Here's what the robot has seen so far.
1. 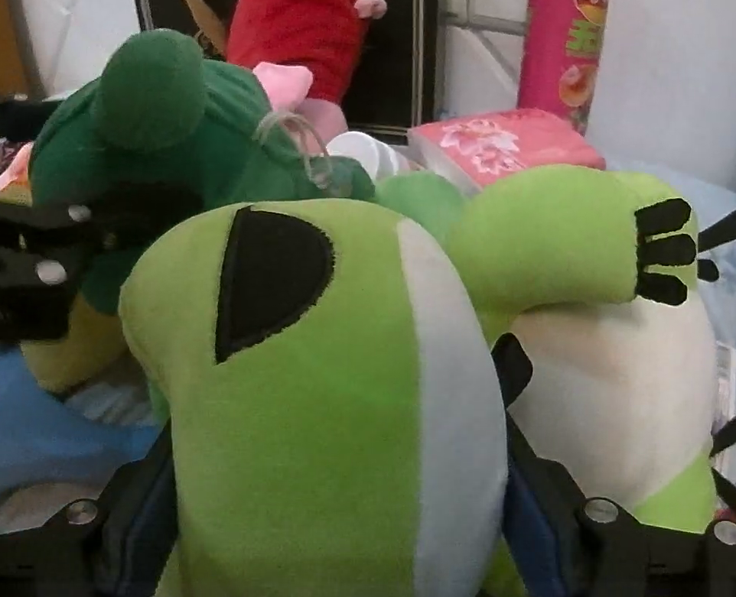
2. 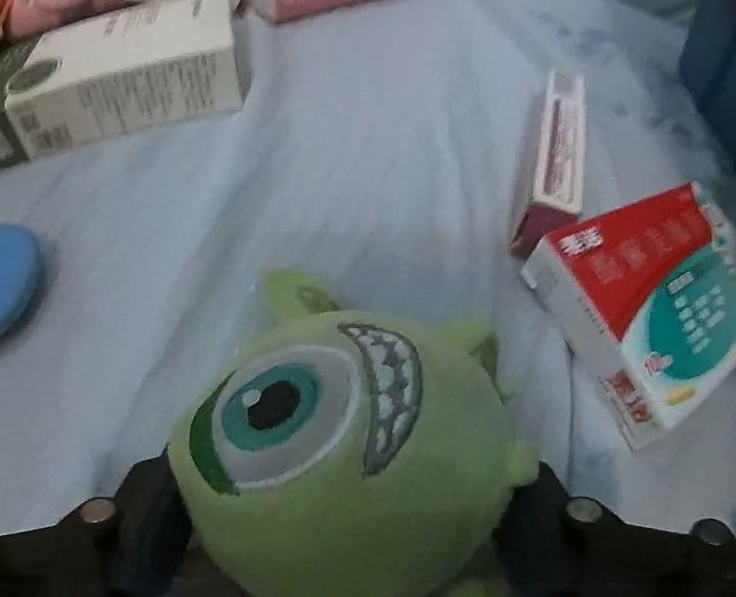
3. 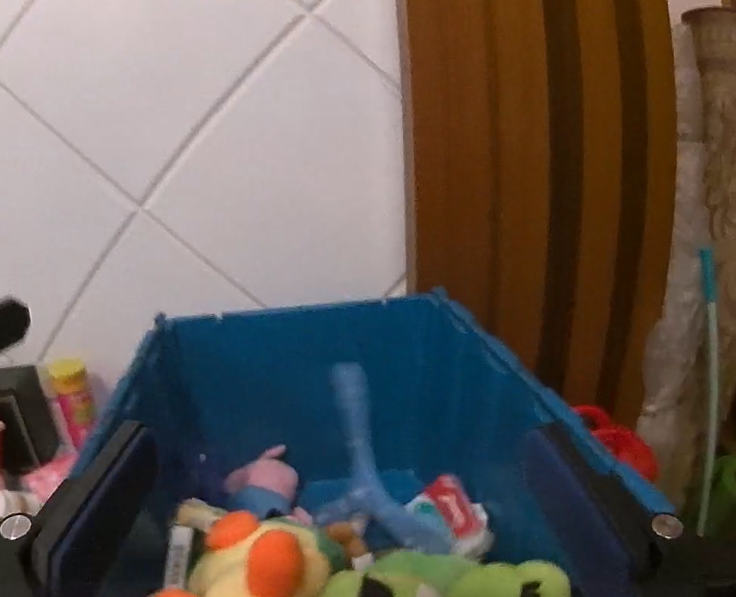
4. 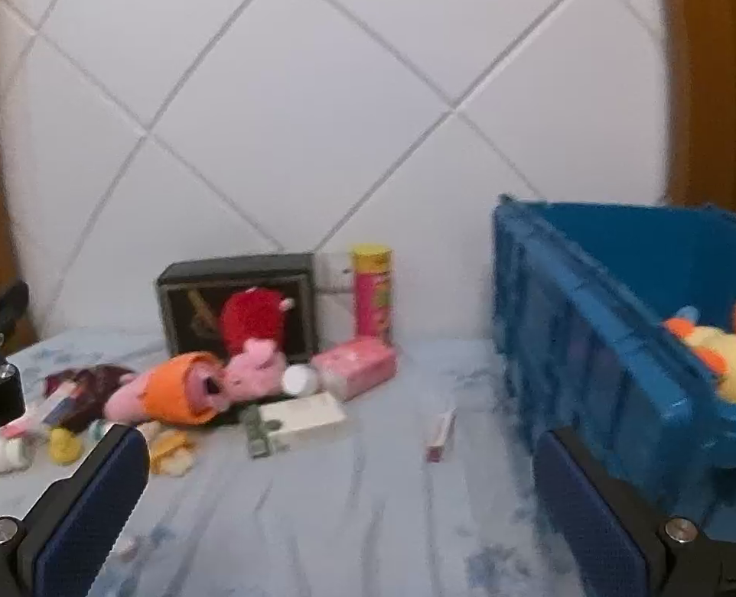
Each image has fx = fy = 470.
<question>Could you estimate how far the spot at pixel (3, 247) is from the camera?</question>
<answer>88.0 cm</answer>
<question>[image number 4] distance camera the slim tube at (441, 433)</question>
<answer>60.9 cm</answer>
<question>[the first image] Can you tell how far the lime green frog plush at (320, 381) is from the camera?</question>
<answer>8.5 cm</answer>
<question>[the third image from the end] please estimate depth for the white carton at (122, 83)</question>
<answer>16.7 cm</answer>
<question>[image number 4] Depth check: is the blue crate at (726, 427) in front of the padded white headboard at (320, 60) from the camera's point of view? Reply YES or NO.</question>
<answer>YES</answer>
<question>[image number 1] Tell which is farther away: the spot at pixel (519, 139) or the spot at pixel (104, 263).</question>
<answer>the spot at pixel (519, 139)</answer>
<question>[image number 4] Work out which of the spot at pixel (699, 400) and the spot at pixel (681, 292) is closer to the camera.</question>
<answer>the spot at pixel (699, 400)</answer>
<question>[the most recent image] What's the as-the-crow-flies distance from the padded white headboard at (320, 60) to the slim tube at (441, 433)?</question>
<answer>65.5 cm</answer>
